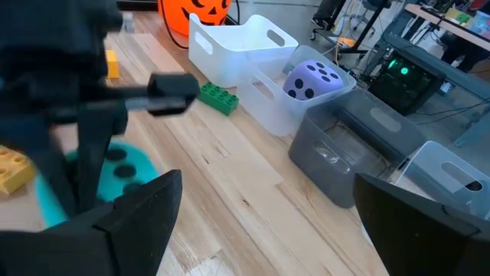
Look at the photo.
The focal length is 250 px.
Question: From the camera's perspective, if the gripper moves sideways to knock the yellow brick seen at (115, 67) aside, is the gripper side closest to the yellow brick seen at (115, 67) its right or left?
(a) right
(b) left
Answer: (b) left

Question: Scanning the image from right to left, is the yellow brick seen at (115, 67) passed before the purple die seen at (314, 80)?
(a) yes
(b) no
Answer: (b) no

